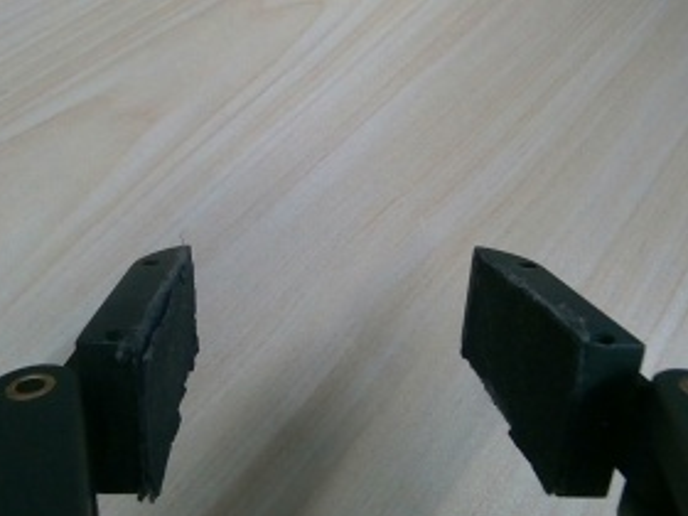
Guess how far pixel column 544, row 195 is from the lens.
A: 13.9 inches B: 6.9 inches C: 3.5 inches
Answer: B: 6.9 inches
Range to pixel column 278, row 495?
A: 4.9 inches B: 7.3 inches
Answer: A: 4.9 inches
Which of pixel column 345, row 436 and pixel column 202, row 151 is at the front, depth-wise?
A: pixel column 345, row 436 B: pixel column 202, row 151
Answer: A: pixel column 345, row 436
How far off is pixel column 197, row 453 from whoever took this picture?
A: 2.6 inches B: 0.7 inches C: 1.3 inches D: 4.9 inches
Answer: D: 4.9 inches
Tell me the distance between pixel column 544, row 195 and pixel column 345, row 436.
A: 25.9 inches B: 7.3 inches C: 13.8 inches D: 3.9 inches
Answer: D: 3.9 inches
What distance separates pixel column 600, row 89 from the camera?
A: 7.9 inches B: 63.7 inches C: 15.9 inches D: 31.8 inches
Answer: A: 7.9 inches
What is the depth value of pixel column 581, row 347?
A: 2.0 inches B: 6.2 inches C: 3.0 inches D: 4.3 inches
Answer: C: 3.0 inches
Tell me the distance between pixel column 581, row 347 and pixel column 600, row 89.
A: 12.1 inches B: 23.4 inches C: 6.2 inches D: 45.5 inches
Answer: C: 6.2 inches
